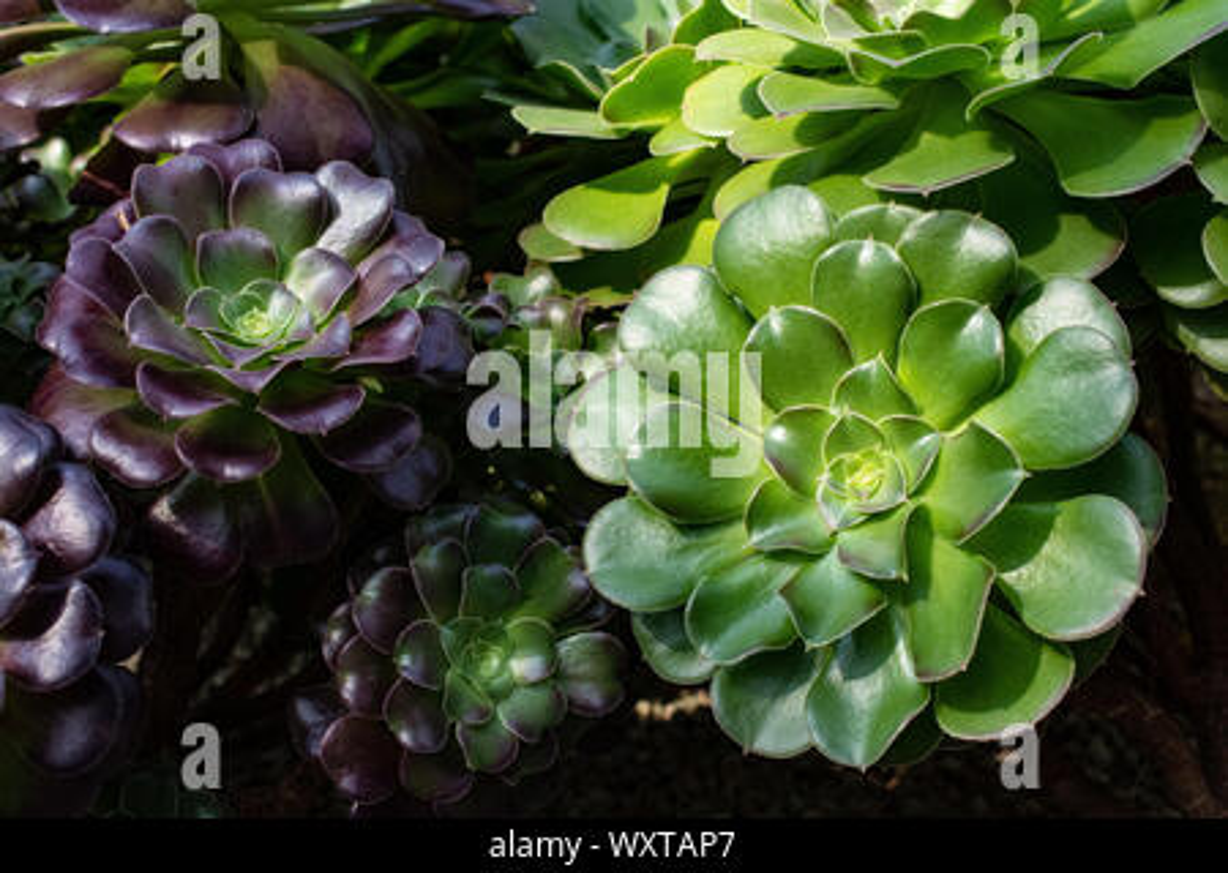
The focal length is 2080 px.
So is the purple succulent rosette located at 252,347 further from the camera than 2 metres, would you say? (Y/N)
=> N.
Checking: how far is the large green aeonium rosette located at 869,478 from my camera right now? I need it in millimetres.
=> About 694 millimetres.
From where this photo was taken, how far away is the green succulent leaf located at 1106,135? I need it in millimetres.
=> About 725 millimetres.
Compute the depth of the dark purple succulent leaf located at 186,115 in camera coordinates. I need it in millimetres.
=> About 778 millimetres.
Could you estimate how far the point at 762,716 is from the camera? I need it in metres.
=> About 0.694 metres.
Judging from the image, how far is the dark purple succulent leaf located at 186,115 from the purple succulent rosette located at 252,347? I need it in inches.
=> About 5.1 inches.
